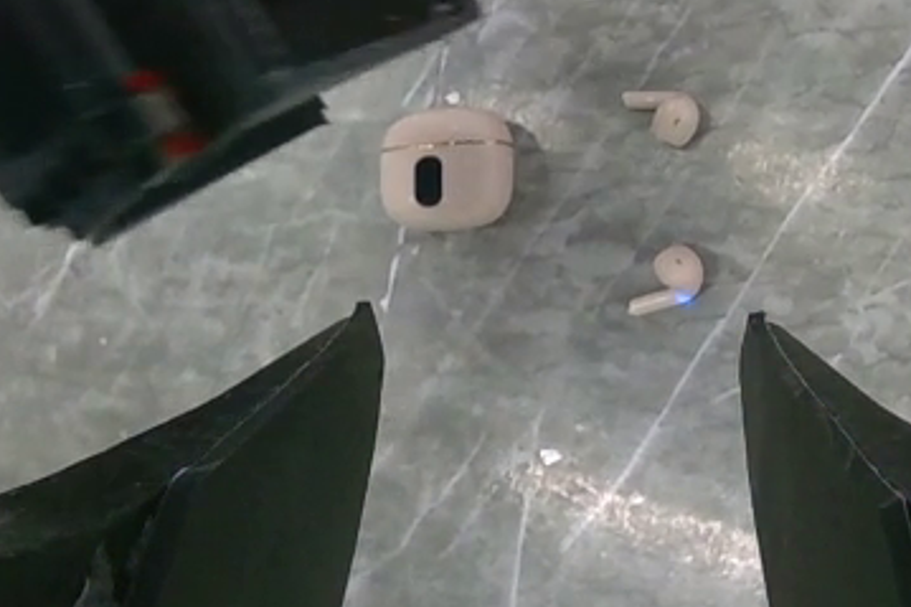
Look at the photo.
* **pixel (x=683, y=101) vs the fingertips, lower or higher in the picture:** higher
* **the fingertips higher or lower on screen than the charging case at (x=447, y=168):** lower
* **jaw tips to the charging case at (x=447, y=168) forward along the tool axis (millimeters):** 164
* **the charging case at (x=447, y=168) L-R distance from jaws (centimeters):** 5 left
